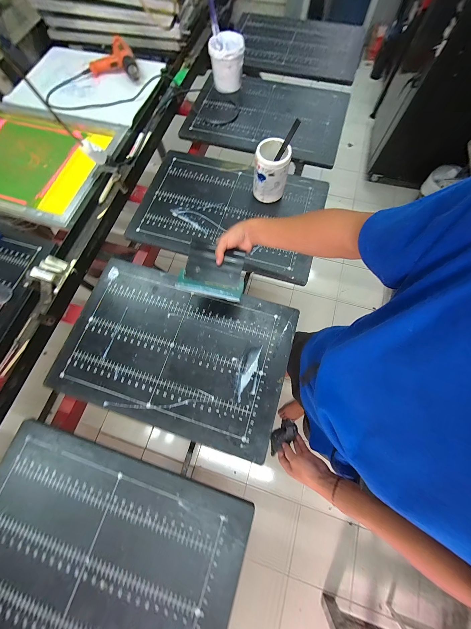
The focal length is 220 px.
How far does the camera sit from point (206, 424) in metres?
0.53

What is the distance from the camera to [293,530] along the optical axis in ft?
4.20

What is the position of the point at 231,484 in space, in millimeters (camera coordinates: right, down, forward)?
(-21, 1020, 1297)

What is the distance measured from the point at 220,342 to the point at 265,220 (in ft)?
1.06

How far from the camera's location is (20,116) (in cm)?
92.3

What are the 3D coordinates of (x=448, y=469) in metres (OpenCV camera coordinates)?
(0.210, 0.153, 0.213)

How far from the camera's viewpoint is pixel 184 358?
0.57 m

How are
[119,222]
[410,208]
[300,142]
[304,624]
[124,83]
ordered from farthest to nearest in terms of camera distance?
[119,222] → [304,624] → [124,83] → [300,142] → [410,208]

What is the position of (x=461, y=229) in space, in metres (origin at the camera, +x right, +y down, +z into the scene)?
(0.207, -0.077, 0.198)

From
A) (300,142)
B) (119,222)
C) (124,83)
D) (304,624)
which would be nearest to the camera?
(300,142)

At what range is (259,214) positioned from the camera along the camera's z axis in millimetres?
721

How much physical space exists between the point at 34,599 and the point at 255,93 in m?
1.70

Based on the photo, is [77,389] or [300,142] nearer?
[77,389]

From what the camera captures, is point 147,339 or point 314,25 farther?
point 314,25

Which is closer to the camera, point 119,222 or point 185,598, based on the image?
point 185,598

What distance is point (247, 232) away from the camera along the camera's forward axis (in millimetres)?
505

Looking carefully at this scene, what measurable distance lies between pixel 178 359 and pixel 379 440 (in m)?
0.45

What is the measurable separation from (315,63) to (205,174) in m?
0.84

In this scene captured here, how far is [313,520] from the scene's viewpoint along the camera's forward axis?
1.32 meters

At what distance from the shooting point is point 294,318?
0.60 metres

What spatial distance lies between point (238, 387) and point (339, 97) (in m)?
1.22

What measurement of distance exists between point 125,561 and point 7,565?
0.814 ft

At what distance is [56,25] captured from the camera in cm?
105.7
